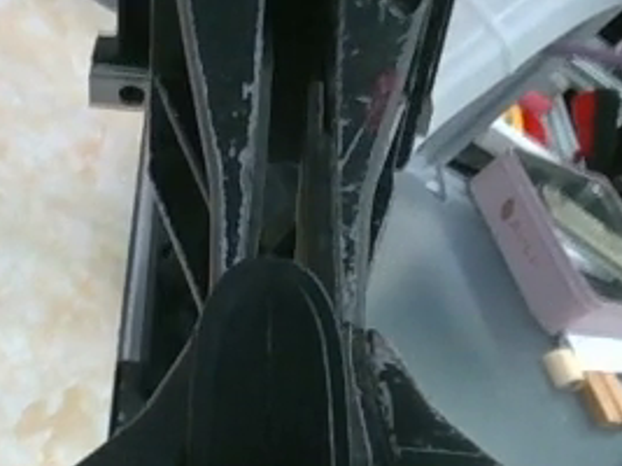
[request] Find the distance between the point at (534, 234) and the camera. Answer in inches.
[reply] About 36.7 in
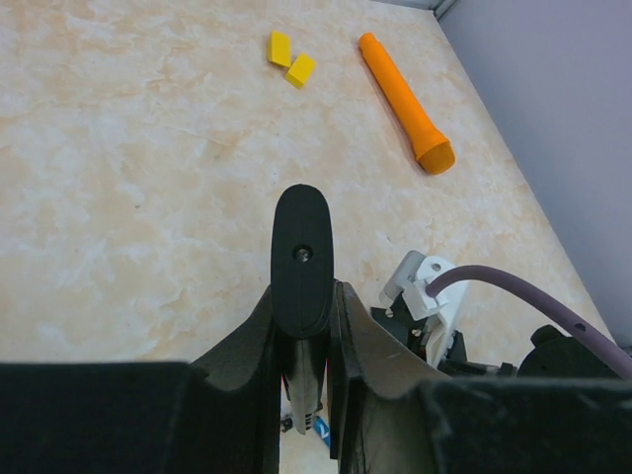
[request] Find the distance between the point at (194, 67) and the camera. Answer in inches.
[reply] About 18.4 in
